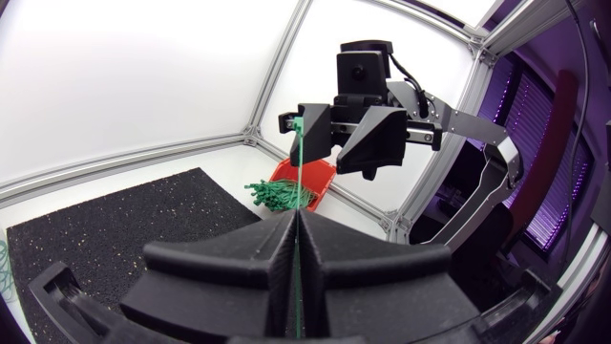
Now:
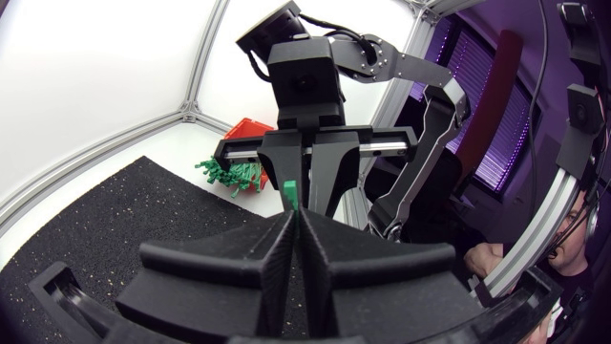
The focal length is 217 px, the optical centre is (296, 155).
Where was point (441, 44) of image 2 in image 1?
[504, 88]
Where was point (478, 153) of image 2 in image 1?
[531, 208]
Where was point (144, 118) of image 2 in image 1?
[206, 134]
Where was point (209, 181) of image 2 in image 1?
[255, 202]
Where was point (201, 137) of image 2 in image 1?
[259, 161]
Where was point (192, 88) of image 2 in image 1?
[257, 112]
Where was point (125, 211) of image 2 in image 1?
[169, 211]
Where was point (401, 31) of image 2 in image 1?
[460, 73]
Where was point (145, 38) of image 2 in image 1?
[214, 61]
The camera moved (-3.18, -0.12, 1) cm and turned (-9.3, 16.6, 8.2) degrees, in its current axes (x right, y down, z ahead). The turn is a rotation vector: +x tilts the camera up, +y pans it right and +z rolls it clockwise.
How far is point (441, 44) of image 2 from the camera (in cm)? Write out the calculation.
Match in image 1: (504, 88)
Lens distortion: too large to triangulate
Depth by eye: about 193.3 cm
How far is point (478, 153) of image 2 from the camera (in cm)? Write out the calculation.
Match in image 1: (531, 208)
Lens distortion: too large to triangulate
Depth by eye: about 159.0 cm
